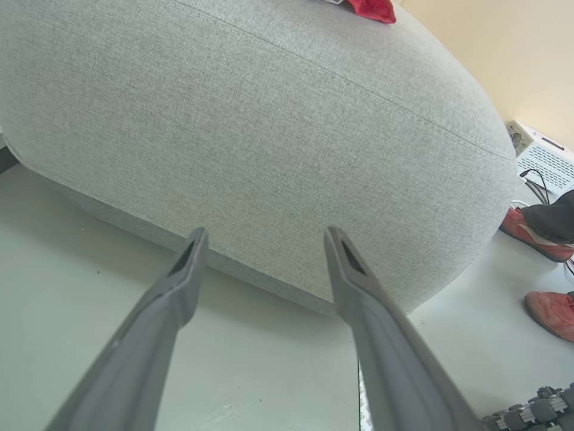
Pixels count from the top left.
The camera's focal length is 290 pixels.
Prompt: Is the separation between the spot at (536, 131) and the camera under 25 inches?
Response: no

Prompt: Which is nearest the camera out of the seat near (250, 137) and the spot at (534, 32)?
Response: the seat near (250, 137)

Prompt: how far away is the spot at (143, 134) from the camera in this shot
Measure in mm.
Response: approx. 248 millimeters

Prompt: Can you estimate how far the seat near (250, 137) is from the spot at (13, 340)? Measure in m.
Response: approx. 0.310 meters

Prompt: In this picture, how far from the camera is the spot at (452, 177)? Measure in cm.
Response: approx. 25.7 centimeters

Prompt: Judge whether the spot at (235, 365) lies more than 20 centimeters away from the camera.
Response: yes

